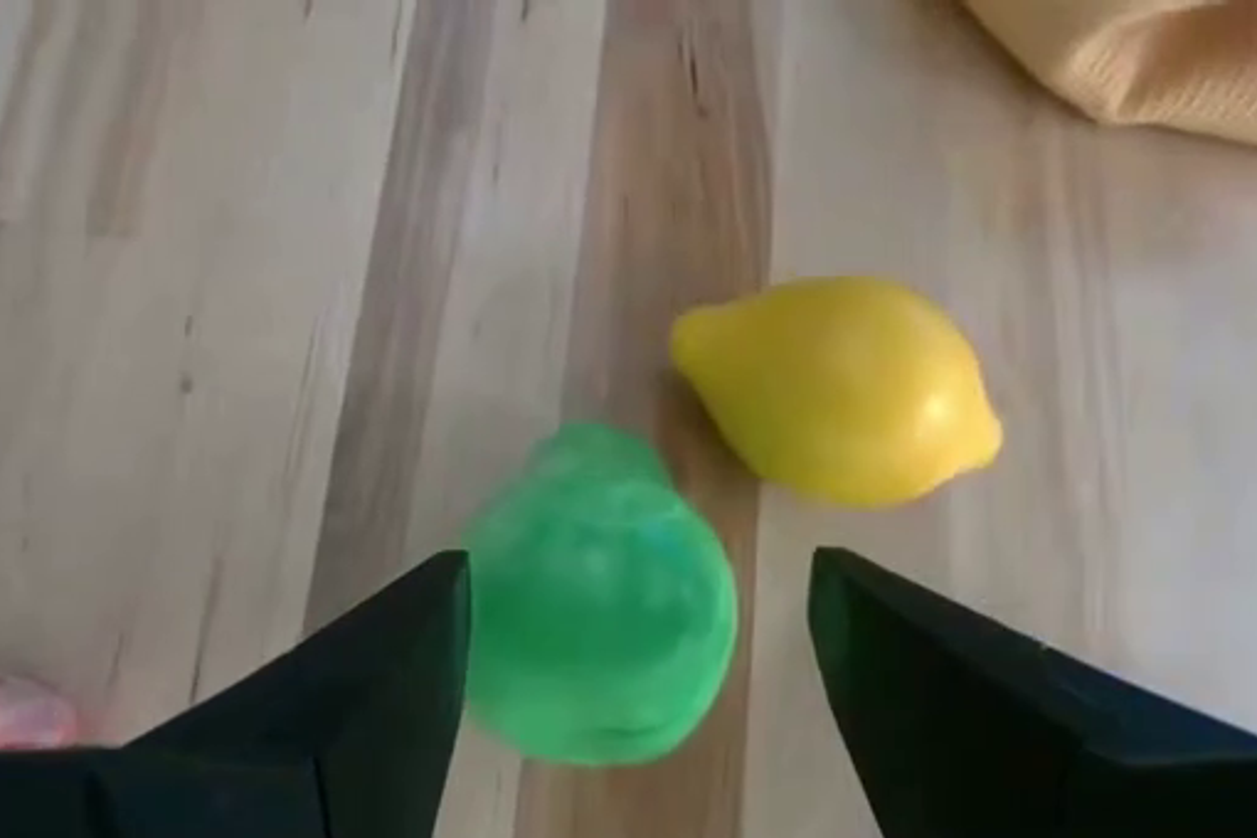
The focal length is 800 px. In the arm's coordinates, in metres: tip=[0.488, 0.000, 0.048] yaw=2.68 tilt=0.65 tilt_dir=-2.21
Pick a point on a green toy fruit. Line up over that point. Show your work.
Green toy fruit: pixel (597, 614)
Spot straight below the gripper: (636, 593)
Error right in the picture ≈ -0.005 m
Error up in the picture ≈ -0.003 m
Picture right, in the arm's axes = (cos(yaw), sin(yaw)) = (cos(2.68), sin(2.68)) = (-0.895, 0.445)
Picture up, in the arm's axes = (-sin(yaw), cos(yaw)) = (-0.445, -0.895)
Move = error right * picture right + error up * picture up = -0.005 * (-0.895, 0.445) + (-0.003) * (-0.445, -0.895) = (0.006, 0.000) m
New position = tip + move = (0.488, 0.000) + (0.006, 0.000) = (0.494, 0.000) m
Length of the move = sqrt(0.006^2 + 0.000^2) = 0.006 m
Lined up before the move (within 0.02 m)? 0.006 < 0.02, so yes
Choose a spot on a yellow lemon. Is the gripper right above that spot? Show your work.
Yellow lemon: pixel (839, 390)
Spot straight below the gripper: (636, 593)
Error right in the picture ≈ 0.039 m
Error up in the picture ≈ 0.036 m
Picture right, in the arm's axes = (cos(yaw), sin(yaw)) = (cos(2.68), sin(2.68)) = (-0.895, 0.445)
Picture up, in the arm's axes = (-sin(yaw), cos(yaw)) = (-0.445, -0.895)
Move = error right * picture right + error up * picture up = 0.039 * (-0.895, 0.445) + 0.036 * (-0.445, -0.895) = (-0.051, -0.015) m
New position = tip + move = (0.488, 0.000) + (-0.051, -0.015) = (0.437, -0.015) m
Length of the move = sqrt((-0.051)^2 + (-0.015)^2) = 0.053 m
Lined up (within 0.02 m)? 0.053 >= 0.02, so no
